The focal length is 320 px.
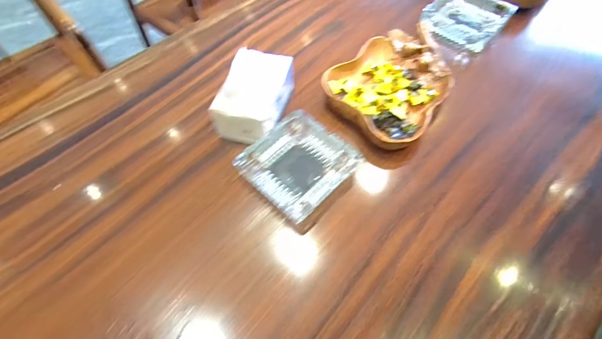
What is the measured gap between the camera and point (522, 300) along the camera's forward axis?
437 millimetres

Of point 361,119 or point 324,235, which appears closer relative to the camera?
point 324,235

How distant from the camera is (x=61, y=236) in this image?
500 millimetres

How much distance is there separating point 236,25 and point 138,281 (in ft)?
1.99

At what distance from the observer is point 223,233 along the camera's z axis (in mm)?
490

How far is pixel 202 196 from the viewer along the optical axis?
1.733 feet

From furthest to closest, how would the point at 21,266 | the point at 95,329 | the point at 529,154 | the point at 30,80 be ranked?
the point at 30,80, the point at 529,154, the point at 21,266, the point at 95,329

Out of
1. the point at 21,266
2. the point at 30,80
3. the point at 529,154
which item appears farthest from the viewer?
the point at 30,80

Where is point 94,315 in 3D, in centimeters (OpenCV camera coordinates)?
(-28.4, 20.1, 44.2)

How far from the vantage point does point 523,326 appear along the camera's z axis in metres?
0.42

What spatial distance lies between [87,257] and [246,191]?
0.833 ft

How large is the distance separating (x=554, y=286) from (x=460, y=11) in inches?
24.81

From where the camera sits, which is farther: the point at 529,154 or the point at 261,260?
the point at 529,154

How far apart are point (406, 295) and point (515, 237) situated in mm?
197

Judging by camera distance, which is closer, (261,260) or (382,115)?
(261,260)

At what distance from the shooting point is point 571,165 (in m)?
0.54

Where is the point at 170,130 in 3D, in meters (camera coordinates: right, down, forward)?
(-0.250, -0.075, 0.618)

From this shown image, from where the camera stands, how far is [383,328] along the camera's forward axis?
16.51 inches

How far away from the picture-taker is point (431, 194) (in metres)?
0.52

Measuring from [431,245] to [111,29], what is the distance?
200.2cm

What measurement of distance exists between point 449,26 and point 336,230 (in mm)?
515

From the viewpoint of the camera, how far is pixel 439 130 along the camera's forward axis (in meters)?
0.60

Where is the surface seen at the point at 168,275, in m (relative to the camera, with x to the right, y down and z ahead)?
(-0.188, 0.150, 0.457)
